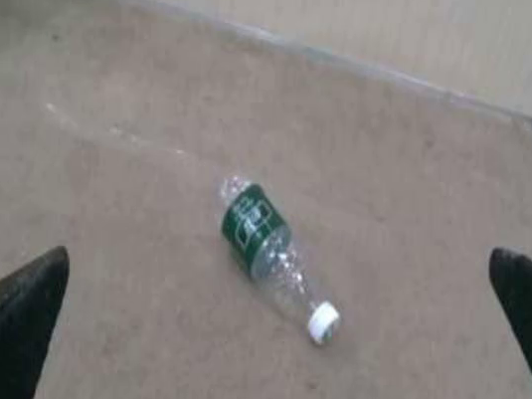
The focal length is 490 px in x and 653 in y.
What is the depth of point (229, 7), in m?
1.04
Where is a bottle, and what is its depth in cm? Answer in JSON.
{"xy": [258, 235], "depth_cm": 49.9}
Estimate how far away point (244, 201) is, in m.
0.52
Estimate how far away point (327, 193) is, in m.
0.67
